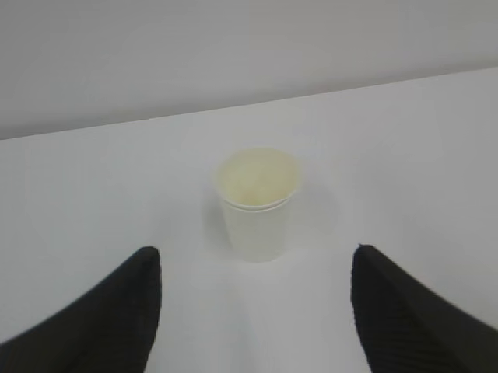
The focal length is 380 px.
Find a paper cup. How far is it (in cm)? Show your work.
Location: (257, 182)
Edge pixels: (240, 255), (265, 148)
Size in the image = sqrt((265 - 240)**2 + (255 - 148)**2) = 110 px
True size ~ 9.9 cm
Distance = focal length * true size / size in the image = 380 * 9.9 / 110 = 34.2 cm
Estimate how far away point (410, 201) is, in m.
0.396
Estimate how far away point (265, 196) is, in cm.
35.2
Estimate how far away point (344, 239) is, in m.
0.364
